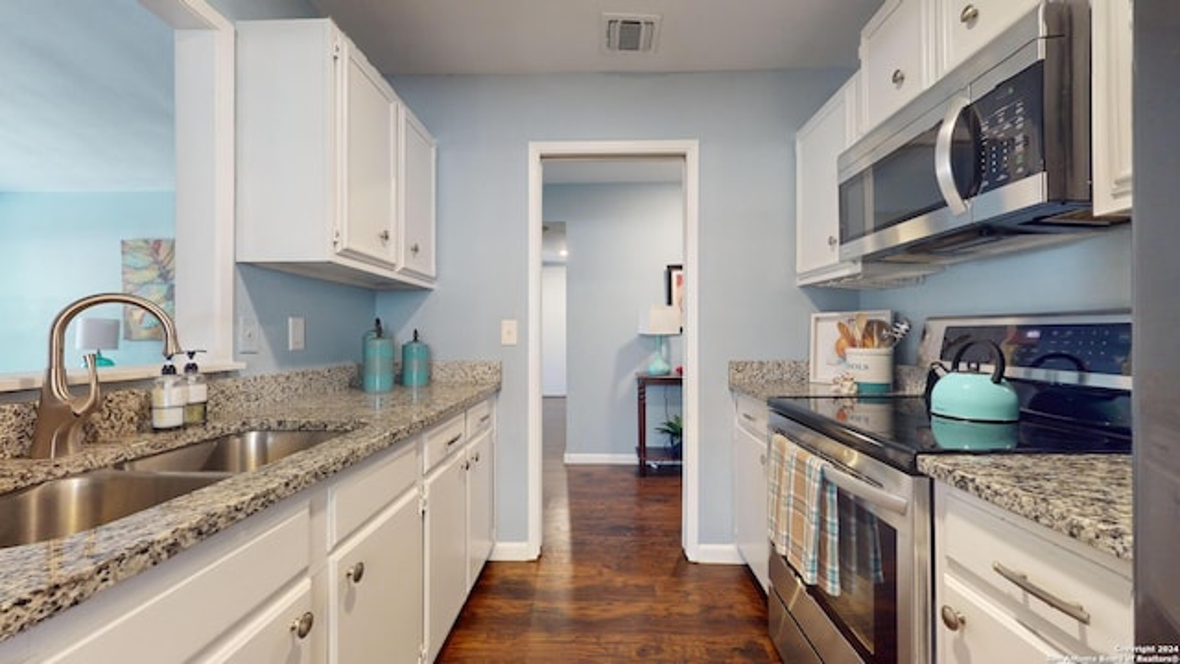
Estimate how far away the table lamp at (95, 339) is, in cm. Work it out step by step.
Endpoints: (99, 317), (99, 367)
Physical size ~ 31.5 cm
Size in pixels = 367 - 317 = 50 px
Focal length ~ 480 px
Depth = focal length * physical size / size in pixels = 480 * 31.5 / 50 = 302.4 cm
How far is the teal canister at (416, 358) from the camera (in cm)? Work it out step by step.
Endpoints: (416, 328), (415, 388)
Physical size ~ 27.6 cm
Size in pixels = sqrt((416 - 415)**2 + (388 - 328)**2) = 60 px
Depth = focal length * physical size / size in pixels = 480 * 27.6 / 60 = 220.8 cm
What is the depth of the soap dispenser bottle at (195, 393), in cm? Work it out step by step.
Endpoints: (195, 350), (196, 425)
Physical size ~ 19.8 cm
Size in pixels = sqrt((196 - 195)**2 + (425 - 350)**2) = 75 px
Depth = focal length * physical size / size in pixels = 480 * 19.8 / 75 = 126.7 cm
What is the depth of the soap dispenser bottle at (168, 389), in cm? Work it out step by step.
Endpoints: (167, 358), (169, 429)
Physical size ~ 17.8 cm
Size in pixels = sqrt((169 - 167)**2 + (429 - 358)**2) = 71 px
Depth = focal length * physical size / size in pixels = 480 * 17.8 / 71 = 120.3 cm
